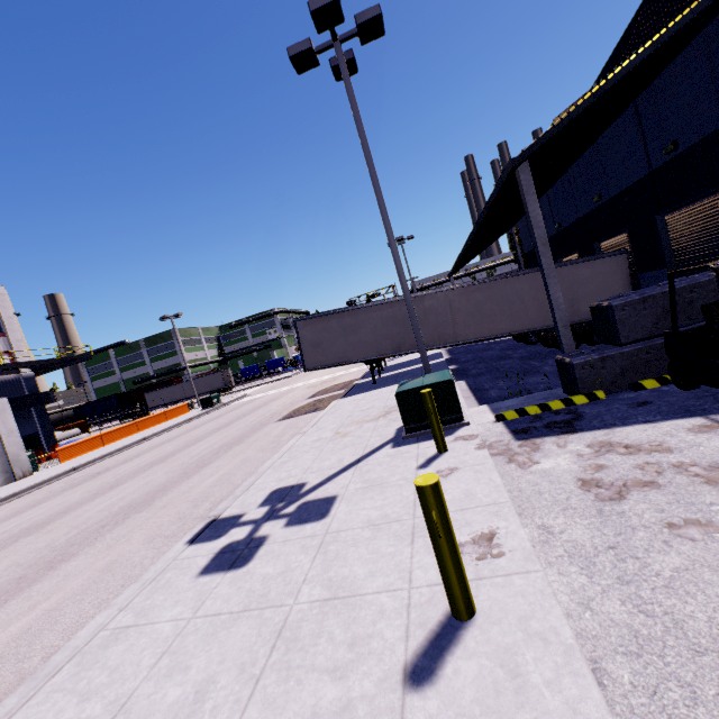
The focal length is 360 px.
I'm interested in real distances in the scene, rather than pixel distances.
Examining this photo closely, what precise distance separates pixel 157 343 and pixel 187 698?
8399cm

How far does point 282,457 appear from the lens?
9.45 metres

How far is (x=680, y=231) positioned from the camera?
41.2 feet

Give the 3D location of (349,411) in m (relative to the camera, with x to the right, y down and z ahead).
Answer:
(-0.34, 1.88, 12.93)

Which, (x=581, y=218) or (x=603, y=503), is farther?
(x=581, y=218)

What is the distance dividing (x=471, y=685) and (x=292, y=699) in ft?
4.39

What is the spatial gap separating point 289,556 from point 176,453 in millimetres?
13850

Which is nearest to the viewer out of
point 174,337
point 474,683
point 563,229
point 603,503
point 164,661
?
point 474,683

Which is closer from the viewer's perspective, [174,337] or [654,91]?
[654,91]

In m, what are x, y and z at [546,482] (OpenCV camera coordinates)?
(2.56, 1.69, 4.93)

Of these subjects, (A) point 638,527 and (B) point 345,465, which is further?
(B) point 345,465

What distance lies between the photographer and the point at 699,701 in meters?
2.12

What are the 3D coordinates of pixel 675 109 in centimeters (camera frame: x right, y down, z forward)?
(974, -770, 1107)

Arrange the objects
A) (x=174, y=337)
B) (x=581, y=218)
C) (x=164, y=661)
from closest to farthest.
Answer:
(x=164, y=661) → (x=581, y=218) → (x=174, y=337)

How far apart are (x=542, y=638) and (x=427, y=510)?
3.82 feet

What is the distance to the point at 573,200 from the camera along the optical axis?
1889 centimetres

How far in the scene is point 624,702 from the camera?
2.23 metres

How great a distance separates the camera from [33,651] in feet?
15.4

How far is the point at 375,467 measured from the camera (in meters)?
6.86

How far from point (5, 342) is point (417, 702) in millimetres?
39954

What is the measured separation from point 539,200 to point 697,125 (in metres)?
13.3

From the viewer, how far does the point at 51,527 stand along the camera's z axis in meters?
10.2

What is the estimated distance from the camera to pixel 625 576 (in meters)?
3.11
